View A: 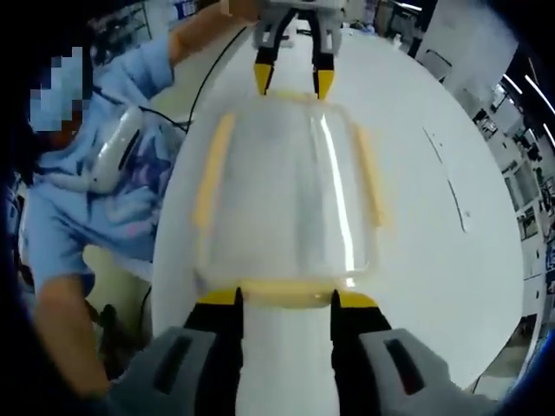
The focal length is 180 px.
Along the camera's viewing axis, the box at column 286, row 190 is 228mm out.
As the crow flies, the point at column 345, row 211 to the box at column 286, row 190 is 81mm.
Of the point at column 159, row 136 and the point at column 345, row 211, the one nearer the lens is the point at column 345, row 211.
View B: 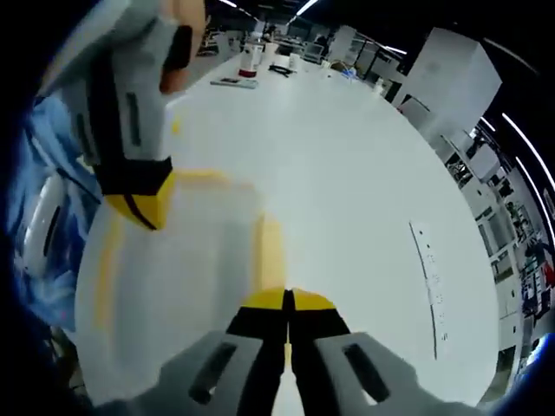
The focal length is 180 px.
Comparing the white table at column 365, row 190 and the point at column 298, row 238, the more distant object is the white table at column 365, row 190.
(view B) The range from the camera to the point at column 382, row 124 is 639mm.
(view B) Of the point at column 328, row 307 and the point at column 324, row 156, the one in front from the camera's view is the point at column 328, row 307.
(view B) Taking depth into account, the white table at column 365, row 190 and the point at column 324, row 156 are 107mm apart.
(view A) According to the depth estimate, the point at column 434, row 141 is 343mm from the camera.
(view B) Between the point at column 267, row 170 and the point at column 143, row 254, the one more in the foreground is the point at column 143, row 254.
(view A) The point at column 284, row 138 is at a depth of 251mm.
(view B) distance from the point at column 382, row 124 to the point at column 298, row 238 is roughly 692mm
